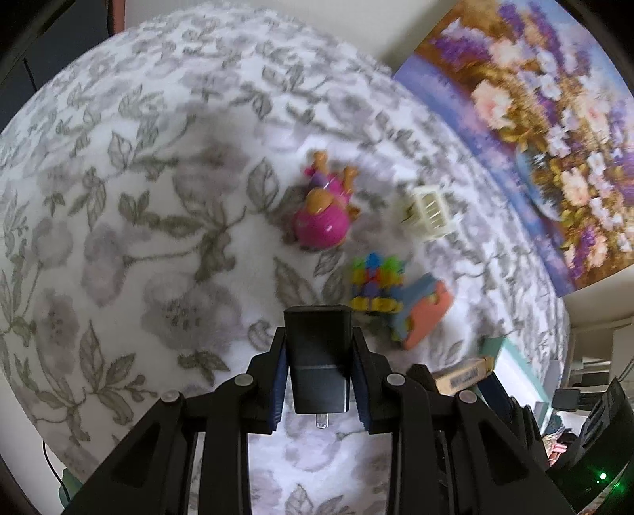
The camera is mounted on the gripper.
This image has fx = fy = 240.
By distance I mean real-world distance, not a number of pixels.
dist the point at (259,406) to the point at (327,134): 9.4 inches
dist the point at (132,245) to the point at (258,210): 4.1 inches
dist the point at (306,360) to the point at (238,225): 4.6 inches
